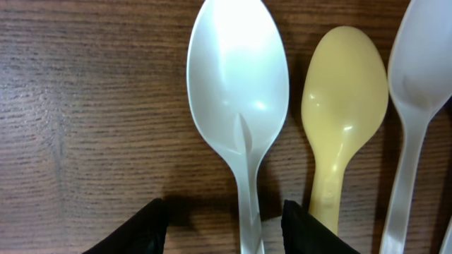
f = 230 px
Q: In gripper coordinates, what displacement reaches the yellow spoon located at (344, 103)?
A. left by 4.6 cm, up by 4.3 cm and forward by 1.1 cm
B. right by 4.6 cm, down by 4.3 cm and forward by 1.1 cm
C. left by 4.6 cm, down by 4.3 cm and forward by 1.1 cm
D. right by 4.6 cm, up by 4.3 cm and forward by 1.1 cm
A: D
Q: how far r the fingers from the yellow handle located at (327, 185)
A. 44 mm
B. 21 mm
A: A
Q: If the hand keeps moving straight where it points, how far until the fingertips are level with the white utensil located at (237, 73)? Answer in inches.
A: 0.4 in
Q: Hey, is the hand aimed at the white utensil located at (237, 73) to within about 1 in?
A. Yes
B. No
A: B
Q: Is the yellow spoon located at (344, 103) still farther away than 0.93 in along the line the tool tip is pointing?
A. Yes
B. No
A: B
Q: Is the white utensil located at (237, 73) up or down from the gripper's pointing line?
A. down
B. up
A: B
